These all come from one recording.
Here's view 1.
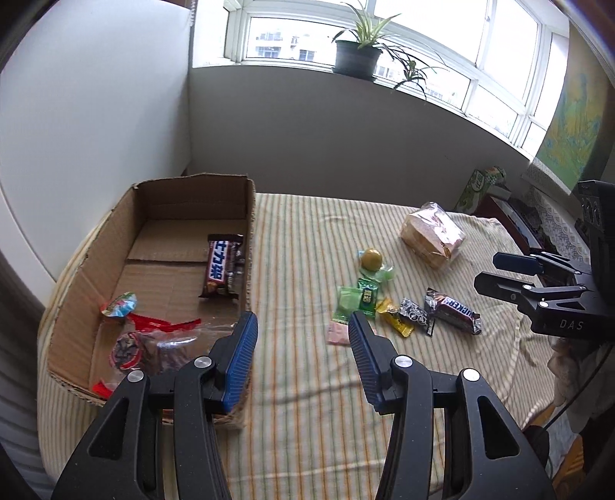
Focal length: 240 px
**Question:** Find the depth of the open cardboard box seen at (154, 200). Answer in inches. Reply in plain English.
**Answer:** Depth: 10.4 in.

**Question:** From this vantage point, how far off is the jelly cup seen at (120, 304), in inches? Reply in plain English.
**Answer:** Maybe 6.6 in.

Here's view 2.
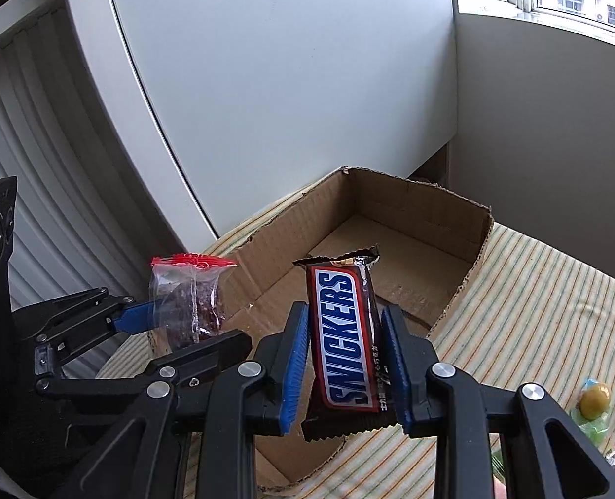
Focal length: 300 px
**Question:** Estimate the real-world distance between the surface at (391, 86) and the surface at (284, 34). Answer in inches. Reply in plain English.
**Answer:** Roughly 8.8 in.

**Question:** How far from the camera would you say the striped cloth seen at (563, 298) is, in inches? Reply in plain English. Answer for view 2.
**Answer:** Roughly 7.8 in.

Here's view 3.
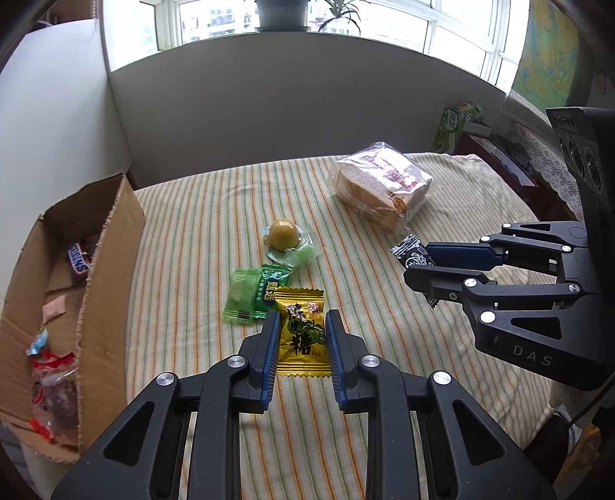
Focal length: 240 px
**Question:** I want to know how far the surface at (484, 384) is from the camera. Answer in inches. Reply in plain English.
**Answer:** About 5.1 in from the camera.

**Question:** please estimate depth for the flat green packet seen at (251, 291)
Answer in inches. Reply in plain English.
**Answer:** That's 6.9 in.

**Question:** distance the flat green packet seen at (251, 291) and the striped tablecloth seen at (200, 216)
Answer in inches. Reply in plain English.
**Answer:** roughly 4.4 in

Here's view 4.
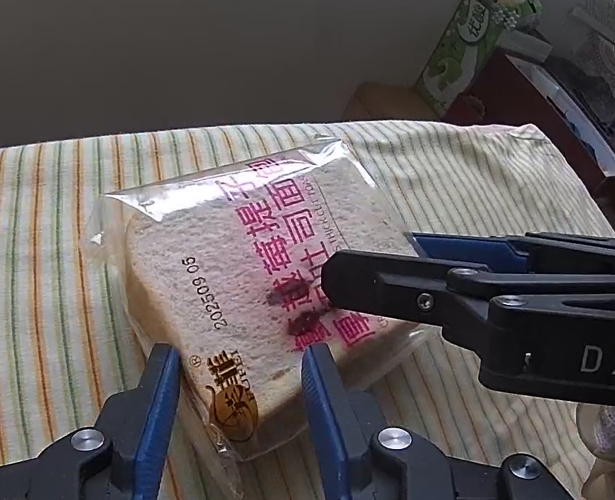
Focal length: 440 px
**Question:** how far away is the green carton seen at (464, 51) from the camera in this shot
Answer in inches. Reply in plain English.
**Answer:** Roughly 29.0 in.

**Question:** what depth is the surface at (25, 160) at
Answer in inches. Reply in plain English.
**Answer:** Around 6.6 in.

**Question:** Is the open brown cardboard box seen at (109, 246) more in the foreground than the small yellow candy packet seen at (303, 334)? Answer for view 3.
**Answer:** no

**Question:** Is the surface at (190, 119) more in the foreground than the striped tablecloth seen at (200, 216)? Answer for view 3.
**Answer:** no

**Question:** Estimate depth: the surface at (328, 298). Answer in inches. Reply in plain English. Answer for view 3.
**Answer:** Estimated at 7.1 in.

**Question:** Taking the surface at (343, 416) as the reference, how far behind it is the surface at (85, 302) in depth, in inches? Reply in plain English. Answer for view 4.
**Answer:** 2.3 in.

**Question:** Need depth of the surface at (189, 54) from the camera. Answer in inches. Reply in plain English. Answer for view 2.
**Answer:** 9.2 in.

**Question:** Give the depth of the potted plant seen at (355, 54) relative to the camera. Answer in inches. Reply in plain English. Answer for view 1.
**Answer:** The potted plant seen at (355, 54) sits about 19.4 in away.

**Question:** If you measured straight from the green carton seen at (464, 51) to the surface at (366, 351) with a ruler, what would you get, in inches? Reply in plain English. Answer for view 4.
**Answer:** Around 30.3 in.

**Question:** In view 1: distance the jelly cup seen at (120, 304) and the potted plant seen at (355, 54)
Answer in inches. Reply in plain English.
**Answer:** They're about 30.7 in apart.

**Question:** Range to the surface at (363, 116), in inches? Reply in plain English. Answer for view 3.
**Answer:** Estimated at 25.8 in.

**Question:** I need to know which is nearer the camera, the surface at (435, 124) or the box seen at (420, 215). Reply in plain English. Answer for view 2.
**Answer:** That would be the box seen at (420, 215).

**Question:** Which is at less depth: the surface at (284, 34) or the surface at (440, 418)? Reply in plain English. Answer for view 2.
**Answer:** The surface at (440, 418) sits closer.

